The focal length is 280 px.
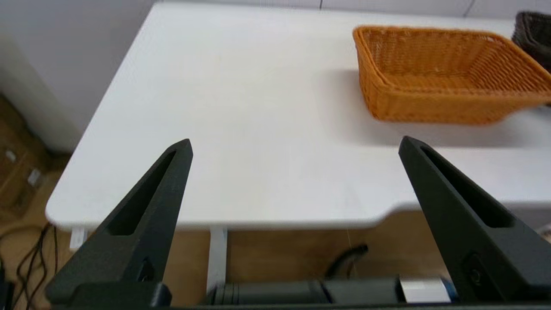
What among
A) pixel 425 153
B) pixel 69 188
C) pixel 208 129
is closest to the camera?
pixel 425 153

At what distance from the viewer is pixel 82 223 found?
0.315 meters

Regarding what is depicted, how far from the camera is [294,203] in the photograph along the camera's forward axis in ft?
1.179

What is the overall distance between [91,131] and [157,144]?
98 mm

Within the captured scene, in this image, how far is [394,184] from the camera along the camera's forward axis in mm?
391

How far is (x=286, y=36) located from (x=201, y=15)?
0.667 feet

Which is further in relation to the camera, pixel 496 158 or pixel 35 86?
pixel 35 86

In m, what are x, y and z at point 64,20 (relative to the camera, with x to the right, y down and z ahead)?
(-0.519, -0.335, 0.664)

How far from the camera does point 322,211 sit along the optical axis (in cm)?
35.5

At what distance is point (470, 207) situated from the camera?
87 millimetres

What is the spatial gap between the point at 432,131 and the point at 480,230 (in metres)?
0.447

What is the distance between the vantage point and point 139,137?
1.306 ft

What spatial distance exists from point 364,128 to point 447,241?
0.383 meters

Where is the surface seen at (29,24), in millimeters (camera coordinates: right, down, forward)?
(-609, -326, 670)

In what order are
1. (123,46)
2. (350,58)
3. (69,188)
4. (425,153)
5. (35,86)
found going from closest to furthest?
(425,153), (69,188), (350,58), (123,46), (35,86)

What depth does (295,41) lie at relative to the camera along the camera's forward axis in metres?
0.598

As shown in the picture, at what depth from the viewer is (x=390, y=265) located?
863 mm

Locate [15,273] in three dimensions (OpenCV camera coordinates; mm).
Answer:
(-802, 349, 839)

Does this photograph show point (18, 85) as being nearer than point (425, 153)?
No

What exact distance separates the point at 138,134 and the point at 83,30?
493mm

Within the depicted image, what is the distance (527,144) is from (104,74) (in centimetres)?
100.1

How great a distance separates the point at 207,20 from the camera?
0.617m

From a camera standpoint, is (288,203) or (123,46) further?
(123,46)
